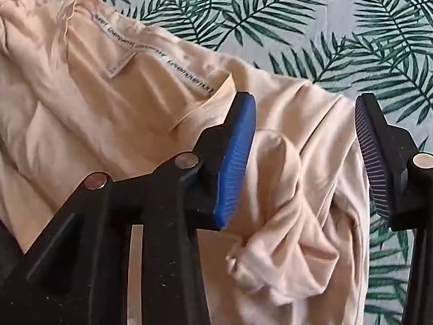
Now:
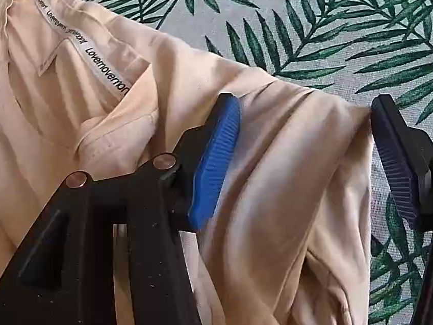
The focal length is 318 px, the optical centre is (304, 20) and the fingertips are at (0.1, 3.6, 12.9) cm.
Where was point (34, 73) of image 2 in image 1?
[103, 75]
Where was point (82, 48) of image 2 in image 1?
[164, 59]
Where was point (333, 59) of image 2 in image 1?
[343, 82]
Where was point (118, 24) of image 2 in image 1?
[190, 45]
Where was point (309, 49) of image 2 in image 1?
[328, 74]
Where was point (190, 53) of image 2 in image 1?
[253, 70]
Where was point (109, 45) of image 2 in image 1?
[185, 59]
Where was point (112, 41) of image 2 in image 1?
[188, 57]
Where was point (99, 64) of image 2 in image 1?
[182, 71]
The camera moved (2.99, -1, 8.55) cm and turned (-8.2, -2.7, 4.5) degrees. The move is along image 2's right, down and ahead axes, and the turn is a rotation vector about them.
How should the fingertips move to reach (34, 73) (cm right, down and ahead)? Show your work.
In image 1: (103, 75)
Lens distortion: too large to triangulate
Depth ≈ 14.7 cm
Right of the camera ≈ -17.4 cm
Down from the camera ≈ 3.4 cm
Offset = (right, down, depth) − fingertips = (-17.4, 3.4, 14.7) − (0.1, 3.6, 12.9) = (-17.5, -0.2, 1.8) cm
Would the fingertips close on that exact spot? no
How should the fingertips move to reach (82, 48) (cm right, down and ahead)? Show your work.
In image 1: (164, 59)
Lens distortion: too large to triangulate
Depth ≈ 14.6 cm
Right of the camera ≈ -12.5 cm
Down from the camera ≈ 1.6 cm
Offset = (right, down, depth) − fingertips = (-12.5, 1.6, 14.6) − (0.1, 3.6, 12.9) = (-12.6, -2.0, 1.7) cm
Would the fingertips close on that exact spot? no
